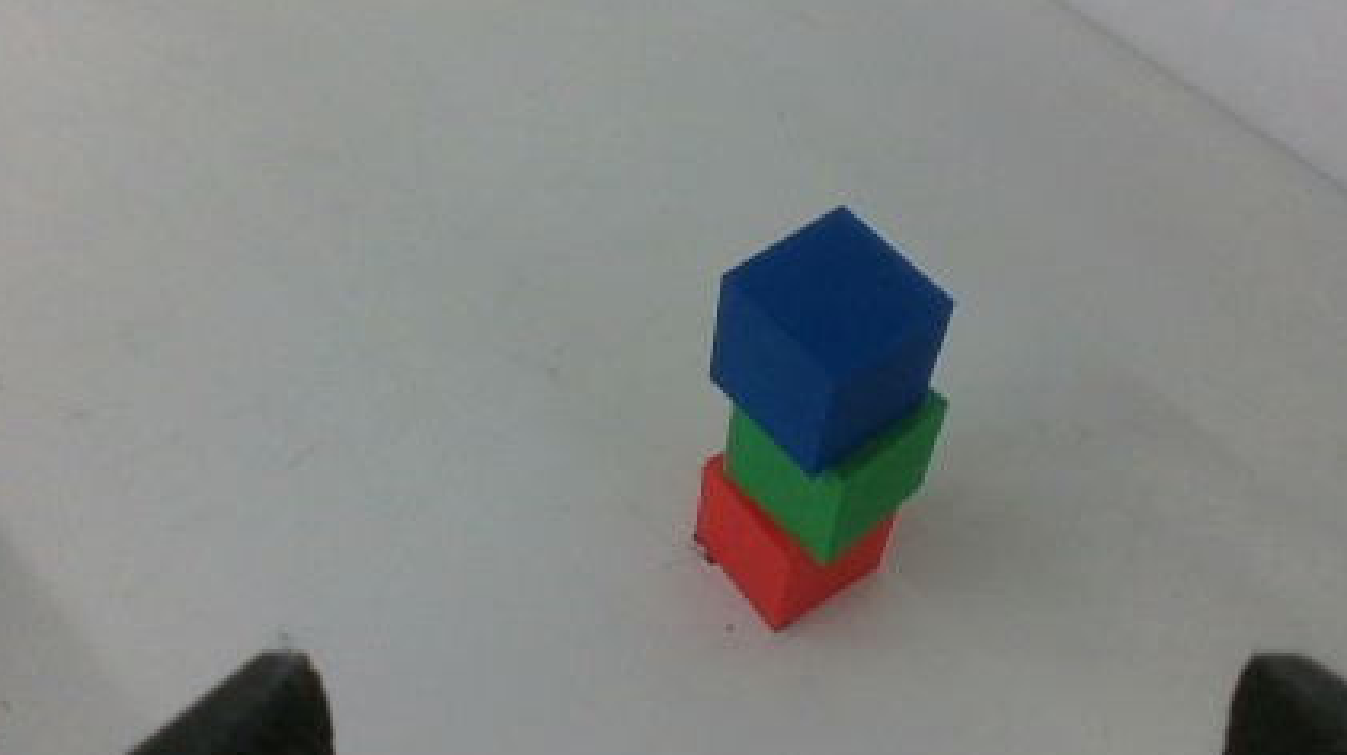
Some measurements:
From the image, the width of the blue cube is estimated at 6.7 centimetres.
